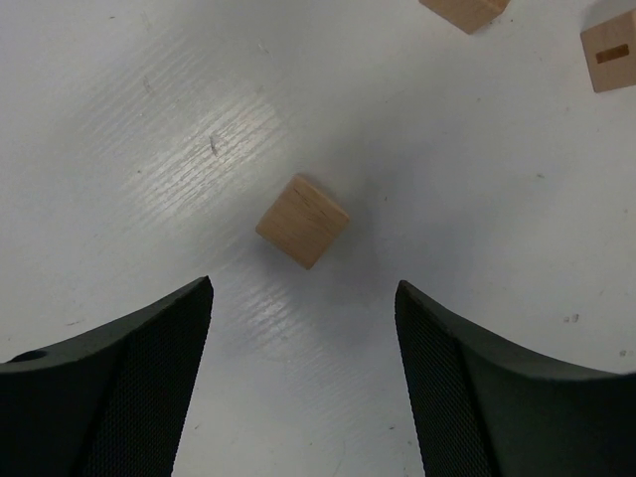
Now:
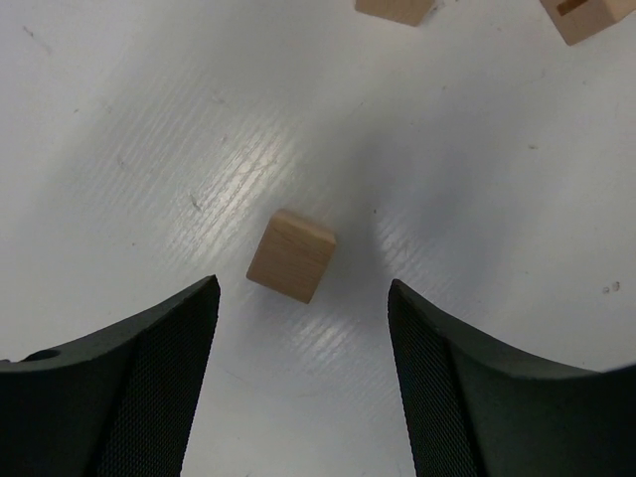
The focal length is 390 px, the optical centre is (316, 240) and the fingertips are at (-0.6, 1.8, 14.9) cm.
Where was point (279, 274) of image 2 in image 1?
[290, 234]
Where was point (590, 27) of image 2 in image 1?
[620, 80]
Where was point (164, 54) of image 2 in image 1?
out of view
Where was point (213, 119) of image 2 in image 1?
[253, 67]
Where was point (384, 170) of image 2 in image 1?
[405, 162]
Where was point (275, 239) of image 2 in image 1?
[293, 200]
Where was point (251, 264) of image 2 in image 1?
[262, 219]
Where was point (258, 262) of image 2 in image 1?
[270, 218]
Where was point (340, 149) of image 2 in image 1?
[369, 131]
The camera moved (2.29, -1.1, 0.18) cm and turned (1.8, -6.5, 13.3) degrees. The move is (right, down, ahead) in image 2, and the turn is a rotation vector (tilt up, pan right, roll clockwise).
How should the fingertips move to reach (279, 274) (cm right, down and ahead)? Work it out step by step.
Match in image 1: (290, 234)
Lens distortion: small
Without the rotation = (290, 234) rotated by (-1.8, 6.5, -13.3) degrees = (335, 247)
Disparity in x = 335 - 279 = 56 px
Pixels from centre = 335 - 316 = 19 px
Depth = (focal length × move right - pixels from centre × move ahead) / disparity = (390 × 2.29 - 19 × 0.18) / 56 = (893.1 - 3.42) / 56 = 889.68 / 56 = 15.9 cm
Right of the camera = (x - centre x) × depth / focal length = (279 - 316) × 15.9 / 390 = -1.5 cm
Down from the camera = (y - centre y) × depth / focal length = (274 - 240) × 15.9 / 390 = 1.4 cm
Offset = (right, down, depth) - fingertips = (-1.5, 1.4, 15.9) - (-0.6, 1.8, 14.9) = (-0.9, -0.4, 1.0) cm
Is that point where the fingertips would close? maybe
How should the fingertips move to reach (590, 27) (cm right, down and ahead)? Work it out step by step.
Match in image 1: (620, 80)
Lens distortion: small
Without the rotation = (620, 80) rotated by (-1.8, 6.5, -13.3) degrees = (643, 4)
Disparity in x = 643 - 590 = 53 px
Pixels from centre = 643 - 316 = 327 px
Depth = (focal length × move right - pixels from centre × move ahead) / disparity = (390 × 2.29 - 327 × 0.18) / 53 = (893.1 - 58.86) / 53 = 834.24 / 53 = 15.7 cm
Right of the camera ≈ 11.2 cm
Down from the camera ≈ -8.7 cm
Offset = (right, down, depth) - fingertips = (11.2, -8.7, 15.7) - (-0.6, 1.8, 14.9) = (11.8, -10.5, 0.8) cm
Is that point where the fingertips would close? no
